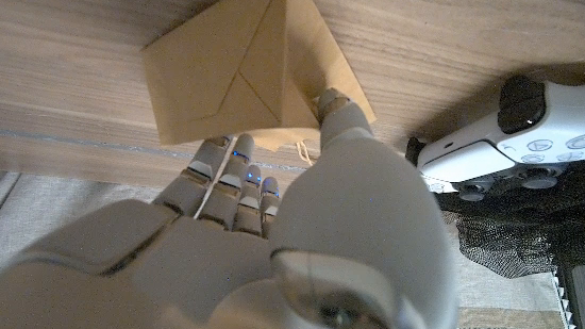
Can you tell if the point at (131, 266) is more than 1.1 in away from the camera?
yes
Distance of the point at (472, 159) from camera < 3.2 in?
no
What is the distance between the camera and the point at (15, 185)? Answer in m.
It's 0.488 m away.
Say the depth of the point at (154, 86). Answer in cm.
Its depth is about 14.3 cm.
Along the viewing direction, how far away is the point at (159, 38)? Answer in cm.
It's roughly 13.9 cm from the lens.
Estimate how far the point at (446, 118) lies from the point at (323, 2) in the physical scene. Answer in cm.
Roughly 15.6 cm in a straight line.
